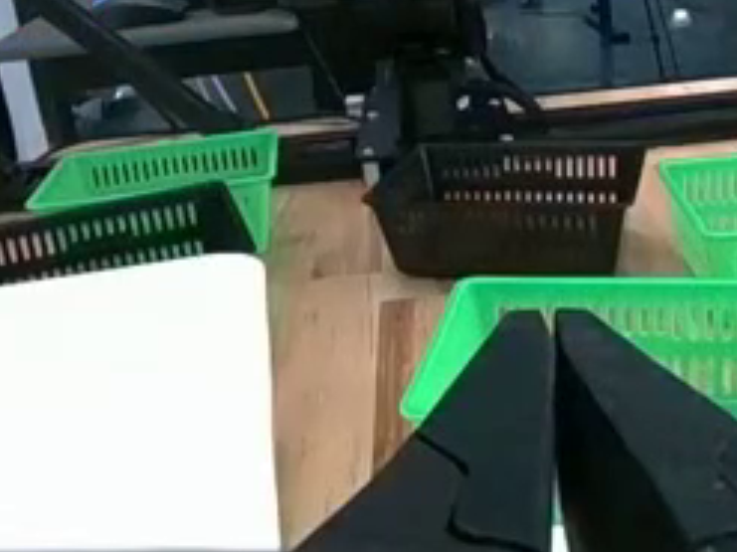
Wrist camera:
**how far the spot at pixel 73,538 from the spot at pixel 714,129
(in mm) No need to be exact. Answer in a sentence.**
In the real scene, the spot at pixel 73,538 and the spot at pixel 714,129 are separated by 554 millimeters, point to point.

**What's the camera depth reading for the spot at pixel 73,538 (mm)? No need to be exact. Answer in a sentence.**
The z-distance from the camera to the spot at pixel 73,538 is 395 millimeters.

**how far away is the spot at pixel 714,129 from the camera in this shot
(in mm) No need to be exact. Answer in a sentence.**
The distance from the camera to the spot at pixel 714,129 is 730 millimeters.

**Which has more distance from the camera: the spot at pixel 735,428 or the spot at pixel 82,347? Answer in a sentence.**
Between the spot at pixel 82,347 and the spot at pixel 735,428, the more distant from the lens is the spot at pixel 82,347.

